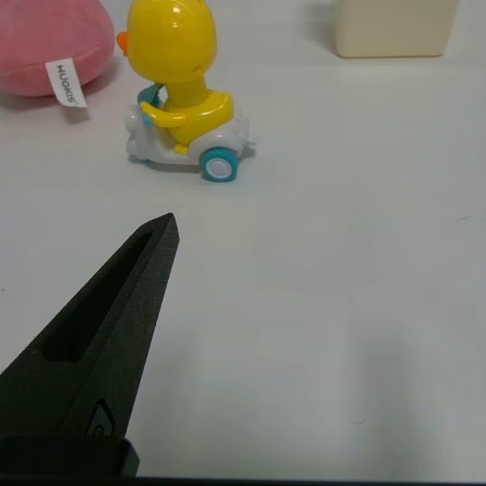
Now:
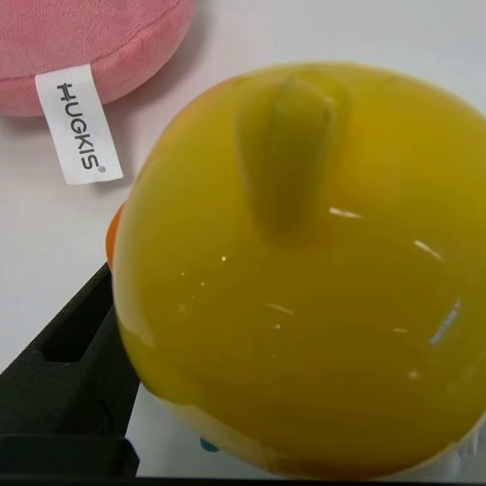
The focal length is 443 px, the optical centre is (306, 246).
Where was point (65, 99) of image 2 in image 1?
[60, 71]
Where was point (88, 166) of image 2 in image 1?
[70, 101]
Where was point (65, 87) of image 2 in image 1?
[60, 66]
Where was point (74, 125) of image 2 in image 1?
[63, 84]
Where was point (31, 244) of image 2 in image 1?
[37, 144]
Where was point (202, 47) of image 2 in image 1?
[118, 72]
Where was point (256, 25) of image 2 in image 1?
hidden
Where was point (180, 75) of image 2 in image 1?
[108, 82]
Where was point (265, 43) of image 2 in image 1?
hidden
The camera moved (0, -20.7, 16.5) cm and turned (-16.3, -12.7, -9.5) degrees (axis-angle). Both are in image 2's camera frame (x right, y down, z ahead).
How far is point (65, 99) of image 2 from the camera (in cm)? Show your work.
In image 1: (60, 71)
Lens distortion: small
Without the rotation = (60, 71) rotated by (16.3, 12.7, 9.5) degrees = (189, -108)
Disparity in y = -108 - 99 = -207 px
Pixels from centre = -108 - 246 = -354 px
Depth = (focal length * move down - pixels from centre * move ahead) / disparity = (443 * (-20.7) - (-354) * 16.5) / (-207) = (-9170.1 - (-5841)) / (-207) = -3329.1 / (-207) = 16.1 cm
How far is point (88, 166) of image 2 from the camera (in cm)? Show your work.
In image 1: (70, 101)
Lens distortion: small
Without the rotation = (70, 101) rotated by (16.3, 12.7, 9.5) degrees = (197, -70)
Disparity in y = -70 - 166 = -236 px
Pixels from centre = -70 - 246 = -316 px
Depth = (focal length * move down - pixels from centre * move ahead) / disparity = (443 * (-20.7) - (-316) * 16.5) / (-236) = (-9170.1 - (-5214)) / (-236) = -3956.1 / (-236) = 16.8 cm
